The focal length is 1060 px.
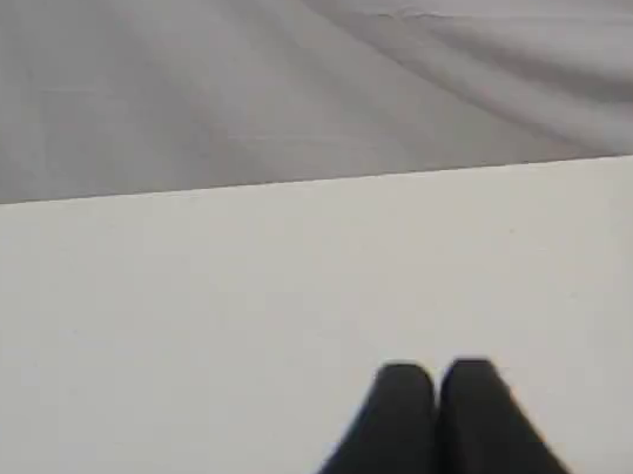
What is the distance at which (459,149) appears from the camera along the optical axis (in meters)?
1.364

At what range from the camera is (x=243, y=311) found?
0.570 metres

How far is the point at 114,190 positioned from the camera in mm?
1432

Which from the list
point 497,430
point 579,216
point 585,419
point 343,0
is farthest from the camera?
point 343,0

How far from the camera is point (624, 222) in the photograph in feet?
1.958

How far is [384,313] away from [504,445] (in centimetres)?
45.3

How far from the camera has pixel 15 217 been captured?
724 mm

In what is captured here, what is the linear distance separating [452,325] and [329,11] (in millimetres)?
832

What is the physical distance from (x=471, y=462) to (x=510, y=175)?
59.8cm

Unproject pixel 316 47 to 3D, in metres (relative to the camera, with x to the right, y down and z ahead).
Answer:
(0.000, -0.237, 1.317)

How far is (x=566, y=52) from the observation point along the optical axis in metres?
1.282

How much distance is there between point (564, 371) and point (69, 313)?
27.4 centimetres

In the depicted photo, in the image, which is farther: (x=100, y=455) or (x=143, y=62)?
(x=143, y=62)

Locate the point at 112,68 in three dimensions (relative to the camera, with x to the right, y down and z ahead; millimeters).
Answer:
(-255, -213, 1356)

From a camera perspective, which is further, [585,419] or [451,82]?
[451,82]

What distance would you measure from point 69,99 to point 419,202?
82.9 cm

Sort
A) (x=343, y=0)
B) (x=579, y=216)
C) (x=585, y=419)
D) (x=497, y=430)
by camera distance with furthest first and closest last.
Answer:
(x=343, y=0) > (x=579, y=216) > (x=585, y=419) > (x=497, y=430)

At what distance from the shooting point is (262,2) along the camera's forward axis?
129.6cm

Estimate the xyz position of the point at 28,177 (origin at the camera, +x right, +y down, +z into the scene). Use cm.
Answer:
(-37.5, -7.9, 143.9)

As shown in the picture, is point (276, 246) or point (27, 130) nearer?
point (276, 246)

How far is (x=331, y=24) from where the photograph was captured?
1300 mm

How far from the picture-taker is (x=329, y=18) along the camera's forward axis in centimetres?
129.7

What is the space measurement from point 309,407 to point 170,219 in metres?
0.236
